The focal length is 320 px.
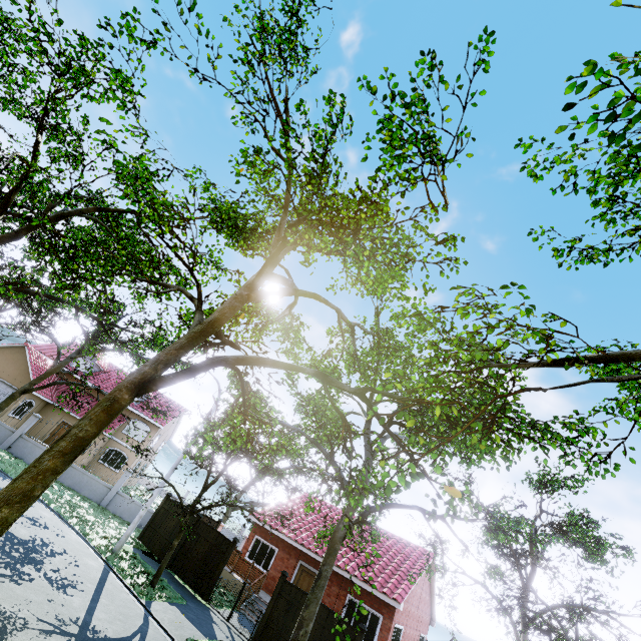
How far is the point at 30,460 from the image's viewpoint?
20984 mm

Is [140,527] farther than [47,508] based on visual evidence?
Yes

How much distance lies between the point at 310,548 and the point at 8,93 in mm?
23002

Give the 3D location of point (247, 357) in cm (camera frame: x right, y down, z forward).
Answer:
(-171, 86, 755)

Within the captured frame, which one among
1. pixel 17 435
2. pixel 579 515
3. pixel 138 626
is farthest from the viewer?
pixel 17 435

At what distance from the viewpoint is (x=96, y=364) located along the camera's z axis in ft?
111

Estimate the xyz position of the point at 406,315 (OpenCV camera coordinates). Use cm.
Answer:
(247, -13, 923)

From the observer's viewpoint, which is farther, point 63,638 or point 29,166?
point 29,166

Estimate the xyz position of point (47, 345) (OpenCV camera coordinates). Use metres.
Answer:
(-28.85, 2.59, 33.88)

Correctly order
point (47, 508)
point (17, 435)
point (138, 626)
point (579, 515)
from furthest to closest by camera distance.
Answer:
1. point (17, 435)
2. point (579, 515)
3. point (47, 508)
4. point (138, 626)

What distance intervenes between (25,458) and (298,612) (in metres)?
20.3

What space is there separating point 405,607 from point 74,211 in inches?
981

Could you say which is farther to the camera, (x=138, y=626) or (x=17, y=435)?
(x=17, y=435)

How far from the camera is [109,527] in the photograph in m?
17.7

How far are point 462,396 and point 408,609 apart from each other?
695 inches

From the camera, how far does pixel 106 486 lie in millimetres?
21625

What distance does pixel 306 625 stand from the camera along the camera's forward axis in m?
10.4

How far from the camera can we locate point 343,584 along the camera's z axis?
57.5 feet

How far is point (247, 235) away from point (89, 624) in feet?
39.4

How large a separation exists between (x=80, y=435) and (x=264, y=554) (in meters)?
19.0

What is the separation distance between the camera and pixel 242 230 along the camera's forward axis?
1159cm

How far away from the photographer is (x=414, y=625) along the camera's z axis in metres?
19.0

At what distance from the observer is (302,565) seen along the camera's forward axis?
18922 mm
